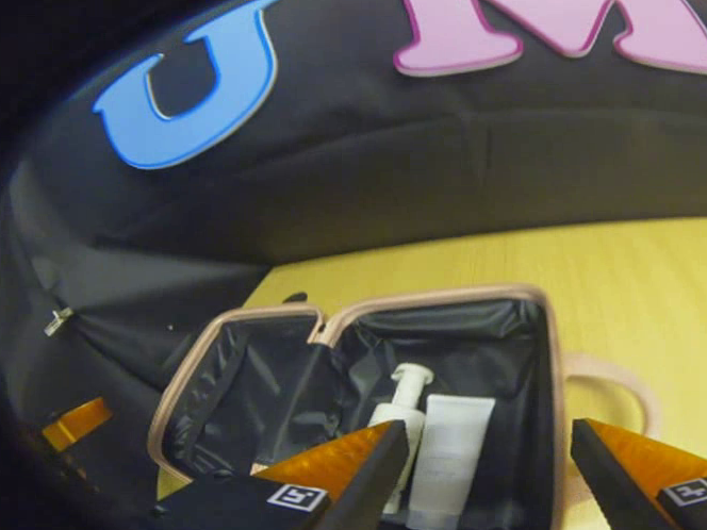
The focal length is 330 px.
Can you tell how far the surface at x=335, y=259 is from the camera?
58 cm
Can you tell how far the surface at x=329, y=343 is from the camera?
33 cm
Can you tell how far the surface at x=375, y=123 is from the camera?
35 cm
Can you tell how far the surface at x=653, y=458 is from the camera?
5 cm
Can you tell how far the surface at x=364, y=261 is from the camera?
53 cm
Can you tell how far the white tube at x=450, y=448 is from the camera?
21 cm
